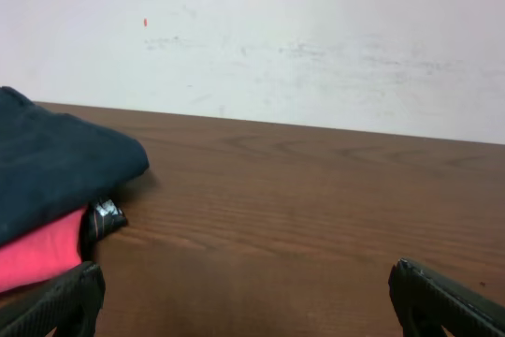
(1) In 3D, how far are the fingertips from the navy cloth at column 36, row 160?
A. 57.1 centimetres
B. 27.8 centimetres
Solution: B. 27.8 centimetres
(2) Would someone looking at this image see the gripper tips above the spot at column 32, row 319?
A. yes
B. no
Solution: A. yes
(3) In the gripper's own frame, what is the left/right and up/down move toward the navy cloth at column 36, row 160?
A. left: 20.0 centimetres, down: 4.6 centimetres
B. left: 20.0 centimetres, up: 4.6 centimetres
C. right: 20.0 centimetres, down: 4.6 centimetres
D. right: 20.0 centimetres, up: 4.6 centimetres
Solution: A. left: 20.0 centimetres, down: 4.6 centimetres
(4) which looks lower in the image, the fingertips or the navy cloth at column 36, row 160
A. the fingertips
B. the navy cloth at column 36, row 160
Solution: A. the fingertips
